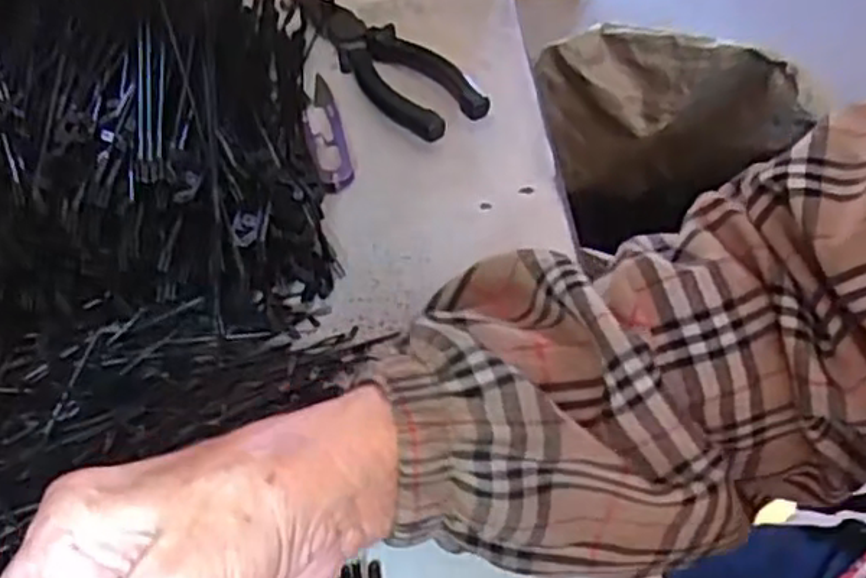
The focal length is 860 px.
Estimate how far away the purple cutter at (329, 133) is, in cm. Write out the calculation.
Edge pixels: (313, 76), (346, 187)
Physical size across the view ≈ 6.5 cm
Size in the image = sqrt((346 - 313)^2 + (187 - 76)^2) = 116 px
Distance = focal length * physical size / size in the image = 860 * 6.5 / 116 = 48.2 cm
